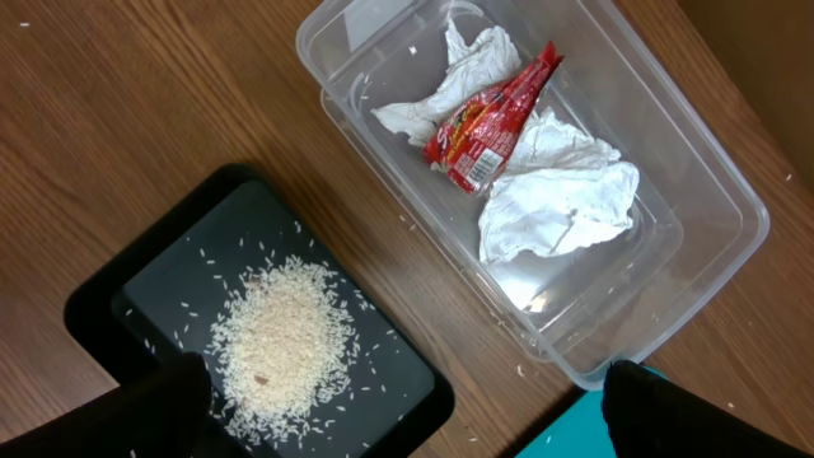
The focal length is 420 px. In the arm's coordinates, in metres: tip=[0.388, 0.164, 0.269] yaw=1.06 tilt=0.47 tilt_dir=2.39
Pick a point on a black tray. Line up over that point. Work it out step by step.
Black tray: at (230, 224)
Spot straight below the gripper: (369, 268)
Error right in the image ≈ -0.118 m
Error up in the image ≈ 0.037 m
Image right, in the arm's axes = (cos(yaw), sin(yaw)) = (cos(1.06), sin(1.06)) = (0.489, 0.872)
Image up, in the arm's axes = (-sin(yaw), cos(yaw)) = (-0.872, 0.489)
Move = error right × image right + error up × image up = -0.118 × (0.489, 0.872) + 0.037 × (-0.872, 0.489) = (-0.090, -0.085) m
Target = tip + move = (0.388, 0.164) + (-0.090, -0.085) = (0.298, 0.079) m
Length of the move = √((-0.090)² + (-0.085)²) = 0.124 m
Lined up already (within 0.02 m)? 0.124 ≥ 0.02, so no
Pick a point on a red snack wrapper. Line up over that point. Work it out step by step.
Red snack wrapper: at (471, 146)
Spot straight below the gripper: (369, 268)
Error right in the image ≈ 0.083 m
Error up in the image ≈ 0.105 m
Image right, in the arm's axes = (cos(yaw), sin(yaw)) = (cos(1.06), sin(1.06)) = (0.489, 0.872)
Image up, in the arm's axes = (-sin(yaw), cos(yaw)) = (-0.872, 0.489)
Move = error right × image right + error up × image up = 0.083 × (0.489, 0.872) + 0.105 × (-0.872, 0.489) = (-0.051, 0.124) m
Target = tip + move = (0.388, 0.164) + (-0.051, 0.124) = (0.337, 0.288) m
Length of the move = √((-0.051)² + 0.124²) = 0.134 m
Lined up already (within 0.02 m)? 0.134 ≥ 0.02, so no
